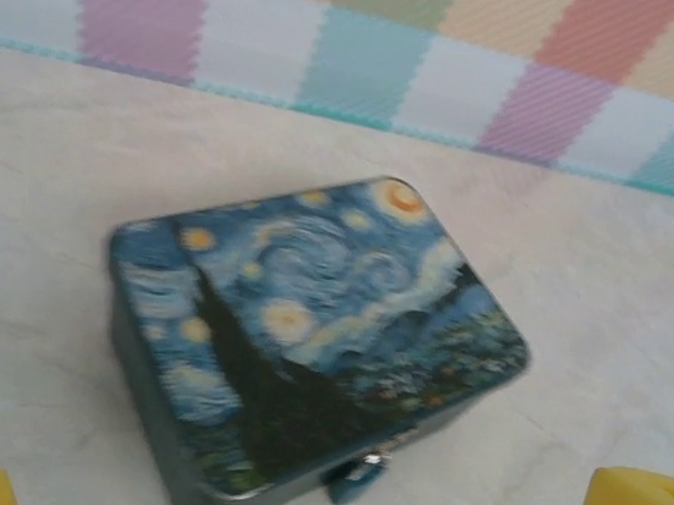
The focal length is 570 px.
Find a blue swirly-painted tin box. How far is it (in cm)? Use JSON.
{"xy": [303, 342], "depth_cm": 24.0}
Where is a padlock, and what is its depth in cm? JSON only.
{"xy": [357, 475], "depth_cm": 26.0}
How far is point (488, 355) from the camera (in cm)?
26.6
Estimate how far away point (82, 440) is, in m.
0.263
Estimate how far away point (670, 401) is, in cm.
38.8
